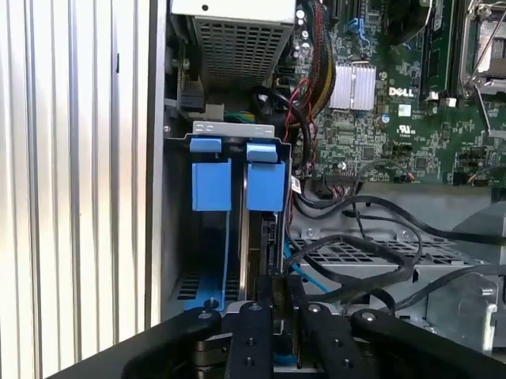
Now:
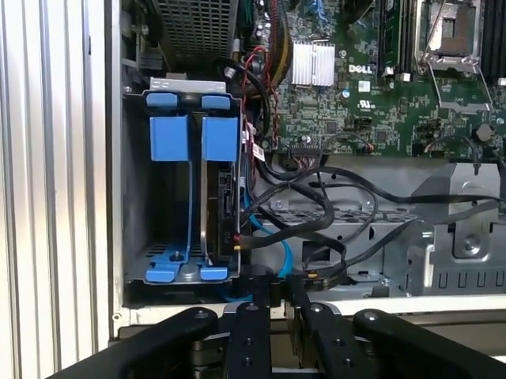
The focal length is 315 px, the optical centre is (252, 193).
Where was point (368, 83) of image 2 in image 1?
[408, 107]
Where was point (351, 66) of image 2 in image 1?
[391, 89]
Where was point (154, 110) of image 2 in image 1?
[197, 155]
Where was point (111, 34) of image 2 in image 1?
[154, 78]
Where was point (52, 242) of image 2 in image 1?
[76, 266]
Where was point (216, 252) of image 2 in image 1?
hidden
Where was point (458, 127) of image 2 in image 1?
[504, 154]
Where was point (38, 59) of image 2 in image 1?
[65, 79]
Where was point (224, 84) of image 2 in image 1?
[271, 126]
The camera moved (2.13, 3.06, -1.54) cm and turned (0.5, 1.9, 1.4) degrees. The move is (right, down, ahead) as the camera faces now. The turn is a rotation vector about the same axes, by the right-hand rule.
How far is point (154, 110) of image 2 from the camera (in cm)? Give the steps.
In image 1: (197, 155)
Lens distortion: small
With the camera's turn undone = (197, 155) rotated by (-0.5, -1.9, -1.4) degrees = (185, 159)
Parallax in y = 159 - 110 = 49 px
Pixels from centre = 159 - 193 = -34 px
Depth = (focal length × move down - pixels from centre × move ahead) / parallax = (315 × 3.06 - (-34) × (-1.54)) / 49 = (963.9 - 52.36) / 49 = 911.54 / 49 = 18.6 cm
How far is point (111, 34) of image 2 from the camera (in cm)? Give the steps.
In image 1: (154, 78)
Lens distortion: small
With the camera's turn undone = (154, 78) rotated by (-0.5, -1.9, -1.4) degrees = (140, 82)
Parallax in y = 82 - 34 = 48 px
Pixels from centre = 82 - 193 = -111 px
Depth = (focal length × move down - pixels from centre × move ahead) / parallax = (315 × 3.06 - (-111) × (-1.54)) / 48 = (963.9 - 170.94) / 48 = 792.96 / 48 = 16.5 cm
